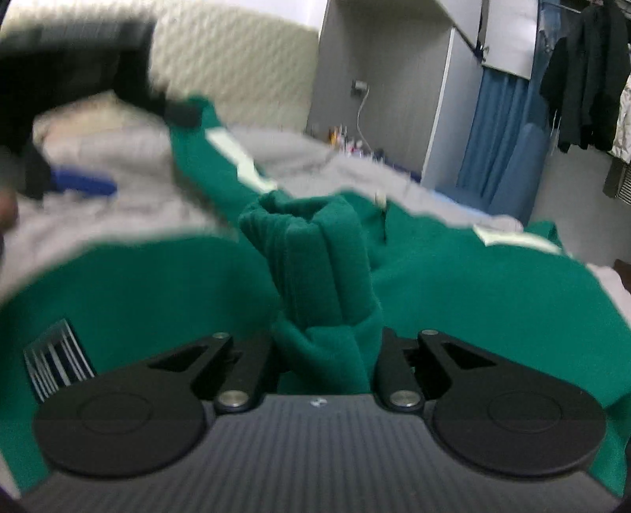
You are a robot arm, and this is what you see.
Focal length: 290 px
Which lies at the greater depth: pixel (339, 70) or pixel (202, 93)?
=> Pixel (339, 70)
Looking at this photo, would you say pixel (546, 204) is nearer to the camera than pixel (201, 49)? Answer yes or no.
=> No
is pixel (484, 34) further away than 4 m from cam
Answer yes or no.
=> No
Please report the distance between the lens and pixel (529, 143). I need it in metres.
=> Approx. 1.09 m
